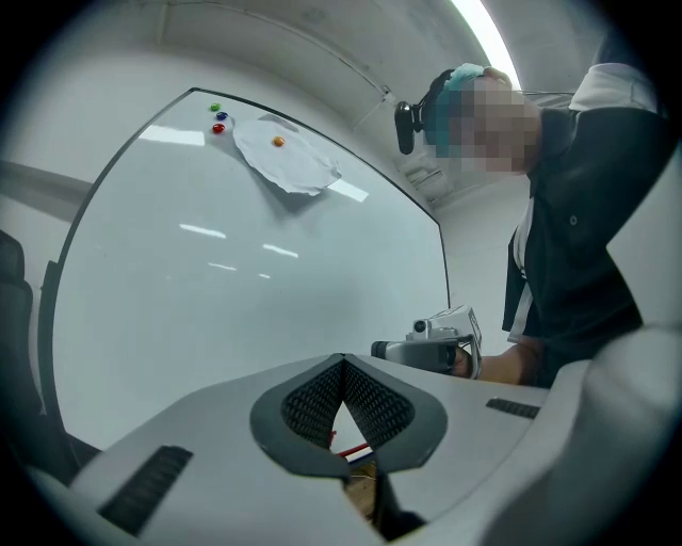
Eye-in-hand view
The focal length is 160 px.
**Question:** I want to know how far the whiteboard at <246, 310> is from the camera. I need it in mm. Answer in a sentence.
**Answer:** Along the camera's viewing axis, the whiteboard at <246, 310> is 235 mm out.

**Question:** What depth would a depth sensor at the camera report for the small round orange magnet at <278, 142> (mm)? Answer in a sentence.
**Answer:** Relative to the camera, the small round orange magnet at <278, 142> sits at a depth of 328 mm.

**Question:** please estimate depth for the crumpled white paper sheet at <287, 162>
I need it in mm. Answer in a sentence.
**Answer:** From the viewpoint of this photo, the crumpled white paper sheet at <287, 162> is 331 mm away.

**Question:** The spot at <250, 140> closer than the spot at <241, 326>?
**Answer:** Nope.

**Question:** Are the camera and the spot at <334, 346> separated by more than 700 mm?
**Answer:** Nope.

